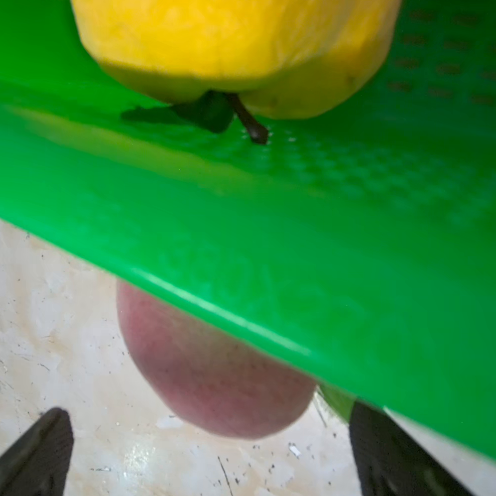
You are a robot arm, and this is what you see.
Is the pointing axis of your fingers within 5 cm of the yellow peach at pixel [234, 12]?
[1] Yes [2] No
2
